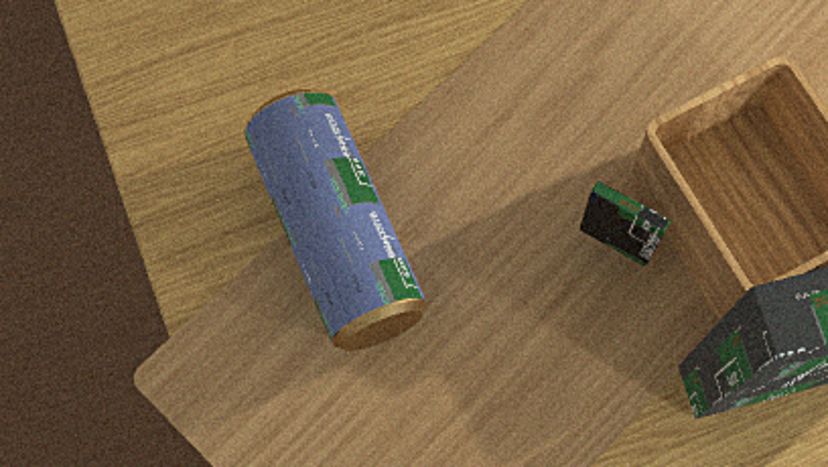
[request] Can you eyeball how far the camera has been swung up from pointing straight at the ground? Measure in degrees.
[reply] roughly 20°
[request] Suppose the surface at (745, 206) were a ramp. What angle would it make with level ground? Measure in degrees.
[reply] roughly 0°
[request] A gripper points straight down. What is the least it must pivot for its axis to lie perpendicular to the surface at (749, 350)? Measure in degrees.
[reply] roughly 90°
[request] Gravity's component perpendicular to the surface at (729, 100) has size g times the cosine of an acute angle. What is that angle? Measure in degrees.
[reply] roughly 89°
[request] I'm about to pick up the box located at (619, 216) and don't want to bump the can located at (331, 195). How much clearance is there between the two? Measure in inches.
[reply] roughly 3.8 inches
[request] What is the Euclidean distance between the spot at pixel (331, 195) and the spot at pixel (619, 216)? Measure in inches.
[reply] roughly 5.8 inches
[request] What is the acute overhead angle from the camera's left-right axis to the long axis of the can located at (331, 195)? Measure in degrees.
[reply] roughly 67°
